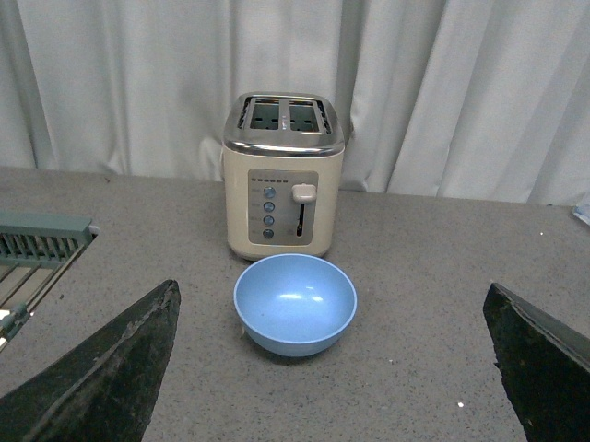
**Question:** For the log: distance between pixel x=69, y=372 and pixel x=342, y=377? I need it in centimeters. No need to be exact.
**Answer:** about 35 cm

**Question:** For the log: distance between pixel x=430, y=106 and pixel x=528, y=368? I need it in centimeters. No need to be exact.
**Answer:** about 61 cm

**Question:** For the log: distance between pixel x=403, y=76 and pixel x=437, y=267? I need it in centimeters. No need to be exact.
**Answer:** about 32 cm

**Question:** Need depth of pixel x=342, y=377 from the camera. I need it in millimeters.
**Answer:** about 377 mm

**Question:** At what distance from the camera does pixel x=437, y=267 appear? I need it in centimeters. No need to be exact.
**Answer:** about 55 cm

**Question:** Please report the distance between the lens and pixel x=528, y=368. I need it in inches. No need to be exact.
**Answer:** about 3 in

